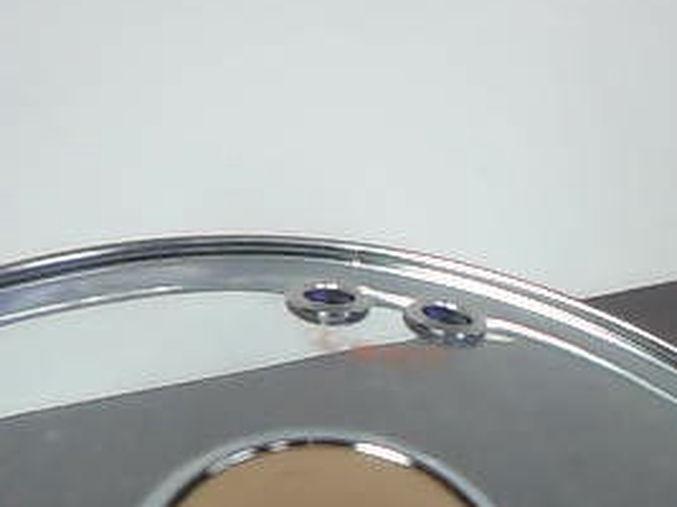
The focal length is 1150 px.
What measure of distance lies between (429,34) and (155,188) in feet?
0.699

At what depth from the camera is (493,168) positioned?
0.846 metres

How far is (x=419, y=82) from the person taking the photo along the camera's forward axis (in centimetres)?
80.9

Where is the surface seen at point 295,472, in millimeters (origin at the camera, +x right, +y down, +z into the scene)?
(-5, 23, 119)

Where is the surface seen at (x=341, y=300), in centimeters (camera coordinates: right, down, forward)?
(0.0, 0.9, 21.6)

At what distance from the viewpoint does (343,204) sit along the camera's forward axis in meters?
0.831

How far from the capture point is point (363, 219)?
0.841m

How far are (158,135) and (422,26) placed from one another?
0.191 meters

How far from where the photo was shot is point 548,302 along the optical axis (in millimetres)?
217

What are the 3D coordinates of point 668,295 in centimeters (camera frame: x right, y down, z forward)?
(25.9, 3.3, 90.9)

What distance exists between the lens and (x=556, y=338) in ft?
0.694

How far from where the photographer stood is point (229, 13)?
760 millimetres

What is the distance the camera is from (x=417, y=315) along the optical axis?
0.698 ft

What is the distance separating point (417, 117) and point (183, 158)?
0.165m

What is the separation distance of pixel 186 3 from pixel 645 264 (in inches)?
15.99

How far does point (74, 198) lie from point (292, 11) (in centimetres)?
19.1

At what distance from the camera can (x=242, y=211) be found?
0.817 meters
